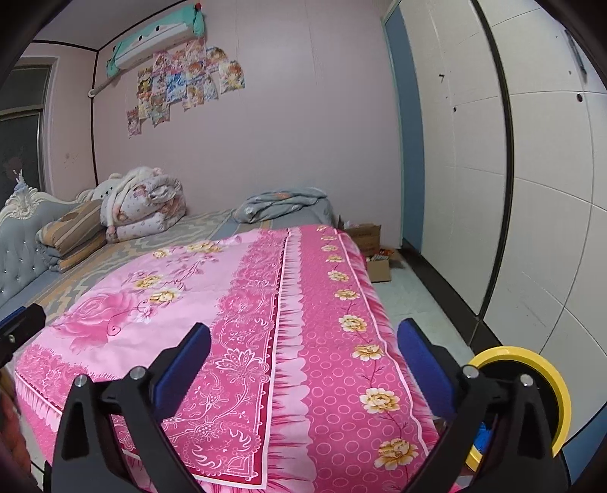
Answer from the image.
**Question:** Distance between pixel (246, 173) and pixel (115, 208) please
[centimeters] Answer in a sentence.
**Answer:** The straight-line distance between pixel (246, 173) and pixel (115, 208) is 105.4 centimeters.

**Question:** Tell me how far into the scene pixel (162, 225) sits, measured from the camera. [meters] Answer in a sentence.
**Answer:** Along the camera's viewing axis, pixel (162, 225) is 1.403 meters out.

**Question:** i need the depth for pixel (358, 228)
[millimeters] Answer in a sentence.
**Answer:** From where the picture was taken, pixel (358, 228) is about 1551 millimeters away.

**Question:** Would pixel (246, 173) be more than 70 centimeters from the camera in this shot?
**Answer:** Yes

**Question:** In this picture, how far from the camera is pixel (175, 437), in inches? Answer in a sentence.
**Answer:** From the lens, pixel (175, 437) is about 7.0 inches away.

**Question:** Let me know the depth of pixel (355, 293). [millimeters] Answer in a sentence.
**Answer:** In this image, the depth of pixel (355, 293) is roughly 491 millimeters.

